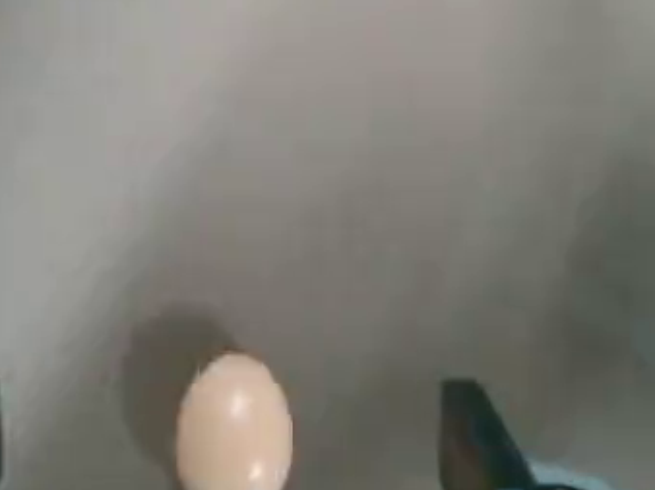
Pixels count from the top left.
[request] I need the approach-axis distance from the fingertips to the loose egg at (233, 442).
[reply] around 8.6 centimetres
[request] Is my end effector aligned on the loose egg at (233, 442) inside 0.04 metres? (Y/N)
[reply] N
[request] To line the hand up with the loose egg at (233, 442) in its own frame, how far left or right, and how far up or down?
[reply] 0.4 centimetres left; 5.9 centimetres down
